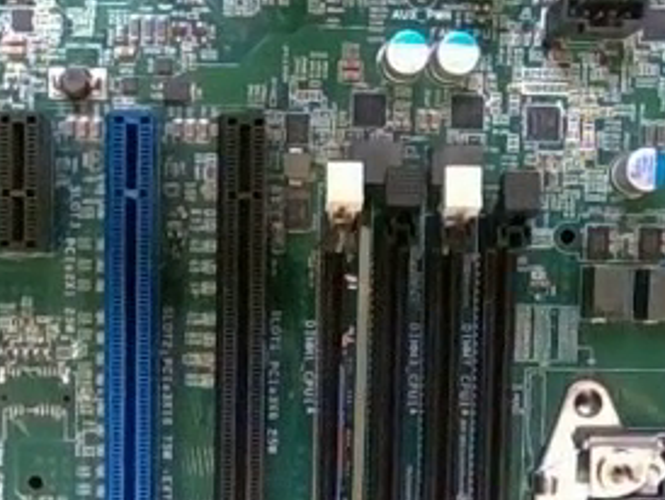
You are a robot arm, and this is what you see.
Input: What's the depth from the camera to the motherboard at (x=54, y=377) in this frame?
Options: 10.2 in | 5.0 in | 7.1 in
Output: 7.1 in
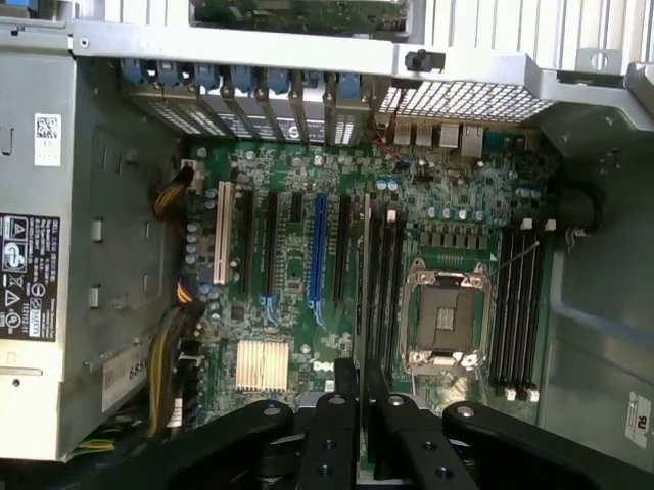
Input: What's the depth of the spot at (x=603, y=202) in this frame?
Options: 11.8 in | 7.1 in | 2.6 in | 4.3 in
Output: 11.8 in
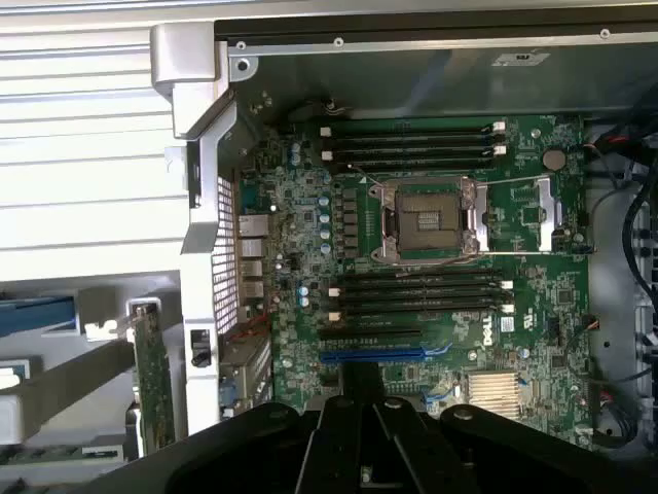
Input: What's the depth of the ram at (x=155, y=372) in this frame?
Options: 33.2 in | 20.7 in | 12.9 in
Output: 12.9 in
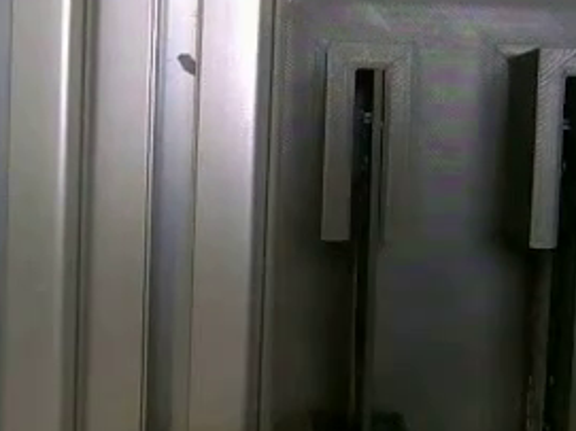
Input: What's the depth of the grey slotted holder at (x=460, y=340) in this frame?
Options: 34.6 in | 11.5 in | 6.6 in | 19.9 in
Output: 6.6 in
